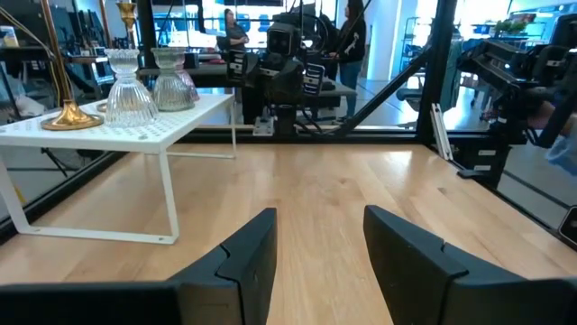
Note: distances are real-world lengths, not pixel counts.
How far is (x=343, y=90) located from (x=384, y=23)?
4.264 meters

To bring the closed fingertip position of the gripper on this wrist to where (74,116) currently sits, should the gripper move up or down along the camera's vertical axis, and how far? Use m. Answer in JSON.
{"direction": "up", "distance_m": 0.080}

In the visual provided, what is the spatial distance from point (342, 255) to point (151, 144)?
252mm

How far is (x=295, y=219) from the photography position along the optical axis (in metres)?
0.423

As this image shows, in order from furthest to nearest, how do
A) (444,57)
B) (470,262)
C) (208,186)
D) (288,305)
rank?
(444,57) → (208,186) → (288,305) → (470,262)

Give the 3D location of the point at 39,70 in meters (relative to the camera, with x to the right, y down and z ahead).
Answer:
(-3.244, -1.217, 3.723)

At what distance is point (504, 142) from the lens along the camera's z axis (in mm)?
760

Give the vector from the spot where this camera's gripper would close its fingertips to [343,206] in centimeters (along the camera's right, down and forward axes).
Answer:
(7.2, 4.5, 35.2)

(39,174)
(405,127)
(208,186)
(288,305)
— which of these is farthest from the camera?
(39,174)

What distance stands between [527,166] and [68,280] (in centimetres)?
364.8

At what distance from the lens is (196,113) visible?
43.5cm

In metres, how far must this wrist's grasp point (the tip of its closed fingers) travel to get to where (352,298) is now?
0.222

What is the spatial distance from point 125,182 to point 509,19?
4.690 m

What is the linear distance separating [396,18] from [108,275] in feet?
17.104

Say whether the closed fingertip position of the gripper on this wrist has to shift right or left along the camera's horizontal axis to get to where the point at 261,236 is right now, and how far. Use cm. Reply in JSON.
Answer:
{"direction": "left", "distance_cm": 1.8}

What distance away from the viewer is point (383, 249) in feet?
0.288

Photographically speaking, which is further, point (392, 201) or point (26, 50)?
point (26, 50)

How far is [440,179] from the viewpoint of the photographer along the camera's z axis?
0.559 meters

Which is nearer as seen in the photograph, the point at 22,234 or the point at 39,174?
the point at 22,234

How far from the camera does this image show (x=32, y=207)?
406 millimetres

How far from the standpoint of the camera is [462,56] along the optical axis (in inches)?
29.34

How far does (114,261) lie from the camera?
0.334 meters

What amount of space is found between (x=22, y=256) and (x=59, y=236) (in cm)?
4.1

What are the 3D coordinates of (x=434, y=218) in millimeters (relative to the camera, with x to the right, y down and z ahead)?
(212, 79, 430)

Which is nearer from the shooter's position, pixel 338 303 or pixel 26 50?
pixel 338 303

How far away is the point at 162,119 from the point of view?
39.8cm

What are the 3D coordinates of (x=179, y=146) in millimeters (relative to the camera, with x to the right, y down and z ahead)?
(-267, -45, 701)
